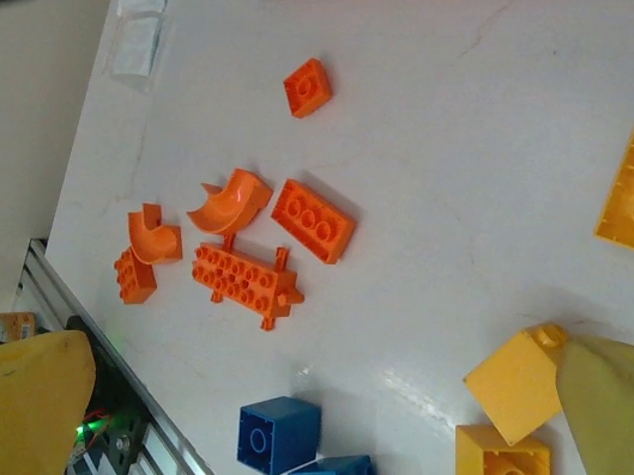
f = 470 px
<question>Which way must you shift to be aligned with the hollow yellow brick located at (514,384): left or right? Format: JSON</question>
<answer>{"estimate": "right"}</answer>
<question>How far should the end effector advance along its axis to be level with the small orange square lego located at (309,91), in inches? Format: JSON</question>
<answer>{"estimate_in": 10.1}</answer>
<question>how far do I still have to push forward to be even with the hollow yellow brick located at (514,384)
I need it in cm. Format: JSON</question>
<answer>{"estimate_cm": 7.0}</answer>
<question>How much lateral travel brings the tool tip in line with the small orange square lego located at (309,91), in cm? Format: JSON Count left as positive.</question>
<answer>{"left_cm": 1.0}</answer>
